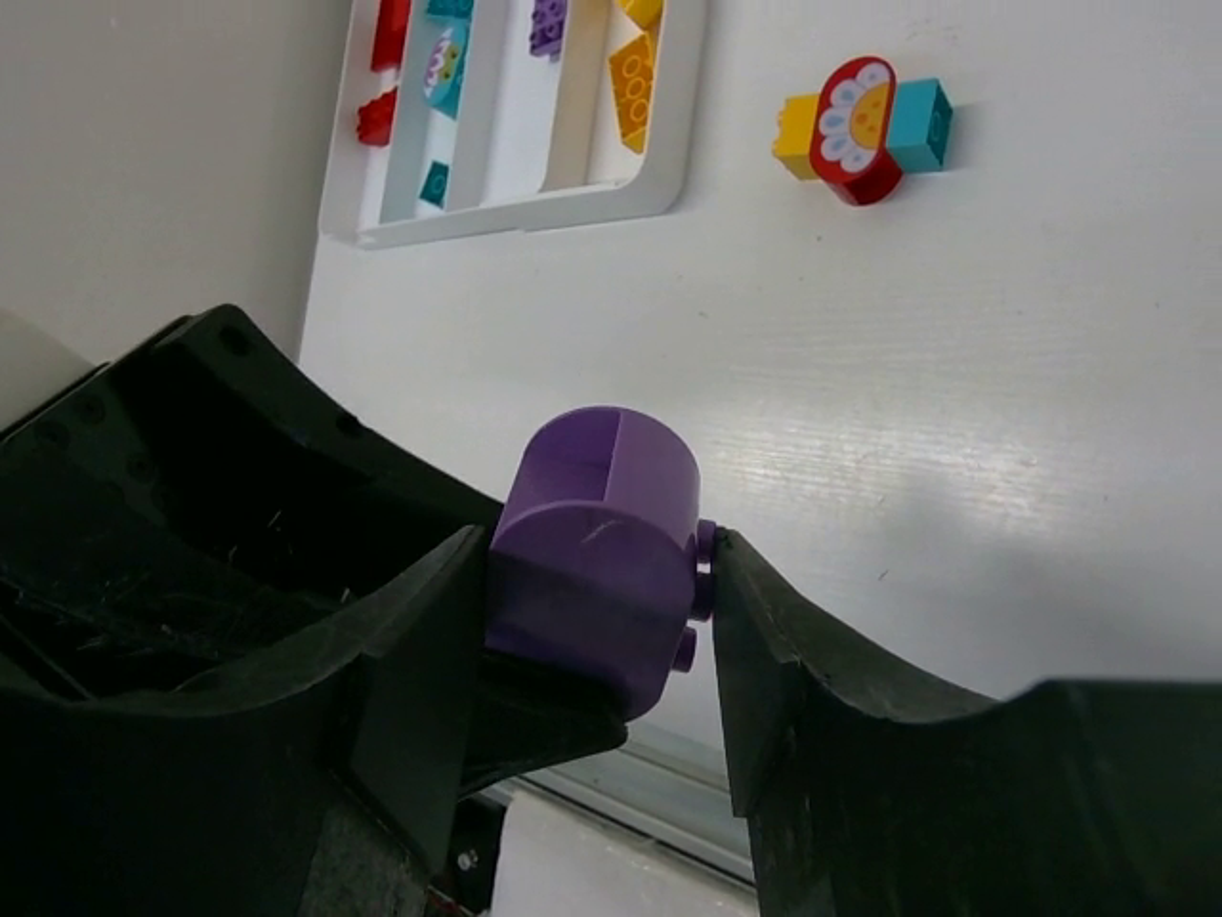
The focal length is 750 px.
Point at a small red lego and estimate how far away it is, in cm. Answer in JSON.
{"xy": [375, 115], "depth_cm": 62.1}
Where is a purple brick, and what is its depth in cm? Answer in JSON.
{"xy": [541, 46], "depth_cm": 50.7}
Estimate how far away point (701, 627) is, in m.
0.412
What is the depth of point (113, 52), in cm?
60.3
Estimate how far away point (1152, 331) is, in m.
0.307
